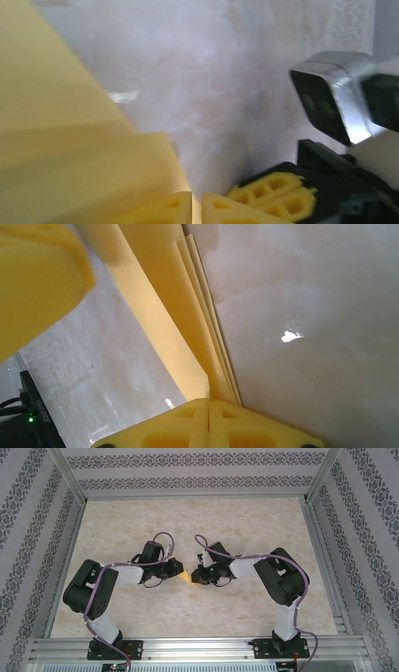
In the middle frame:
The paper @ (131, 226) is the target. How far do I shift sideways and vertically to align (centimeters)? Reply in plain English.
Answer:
Go 2.2cm left and 5.7cm up.
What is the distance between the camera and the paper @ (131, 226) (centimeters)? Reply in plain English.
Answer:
That's 7.9cm.
